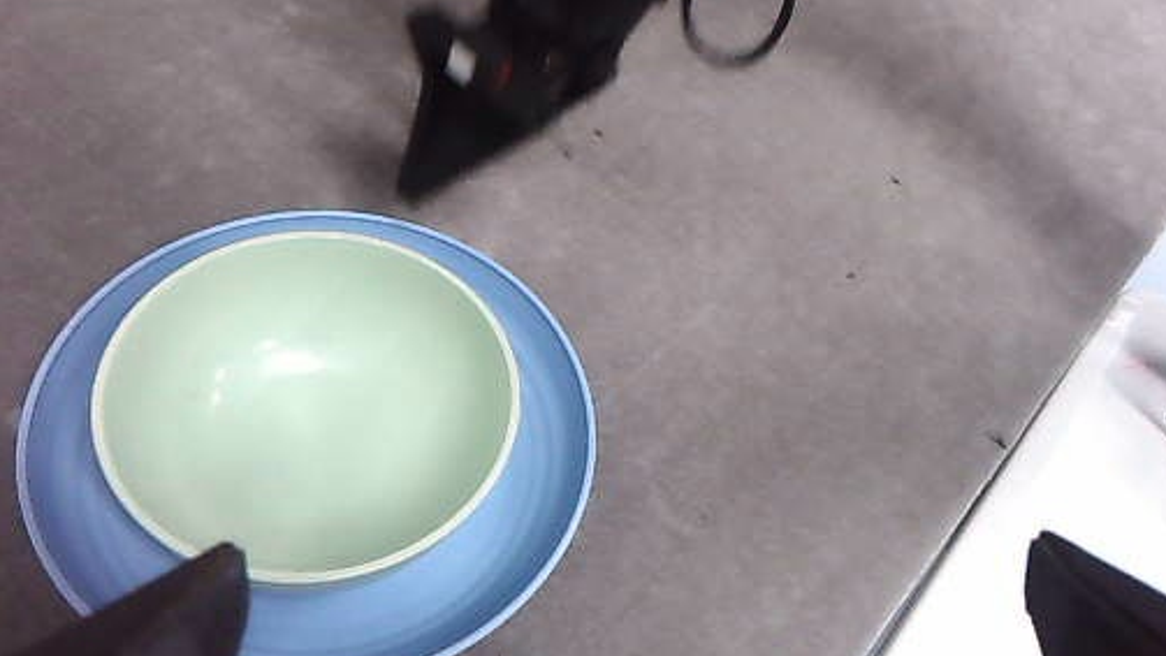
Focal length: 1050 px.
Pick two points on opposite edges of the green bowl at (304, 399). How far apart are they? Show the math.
Physical span ≈ 12.8 cm
Edge pixels: (91, 407), (518, 407)
Span in the image = 518 - 91 = 427 px
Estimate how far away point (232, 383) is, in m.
0.36
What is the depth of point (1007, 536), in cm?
45.2
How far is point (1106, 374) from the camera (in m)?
0.52
